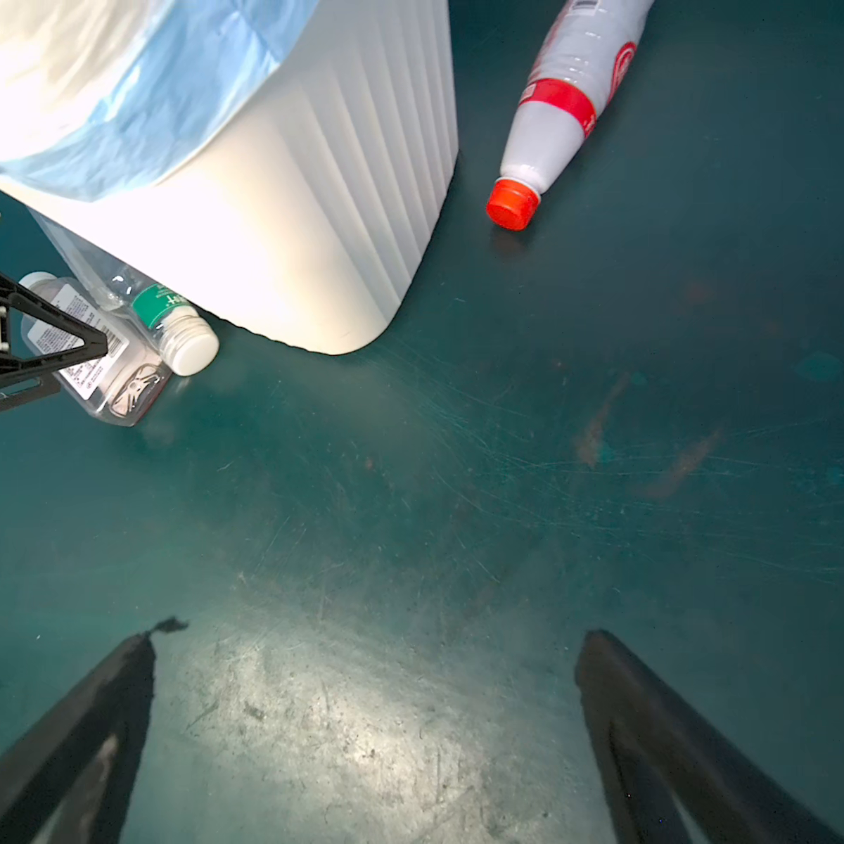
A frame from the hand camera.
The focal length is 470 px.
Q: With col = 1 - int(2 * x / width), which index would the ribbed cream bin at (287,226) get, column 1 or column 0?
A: column 1
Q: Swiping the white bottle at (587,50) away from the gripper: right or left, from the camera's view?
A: right
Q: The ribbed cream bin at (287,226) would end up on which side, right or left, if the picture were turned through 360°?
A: left
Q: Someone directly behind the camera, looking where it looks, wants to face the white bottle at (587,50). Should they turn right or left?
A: right
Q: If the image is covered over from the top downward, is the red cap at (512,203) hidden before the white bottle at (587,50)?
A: no
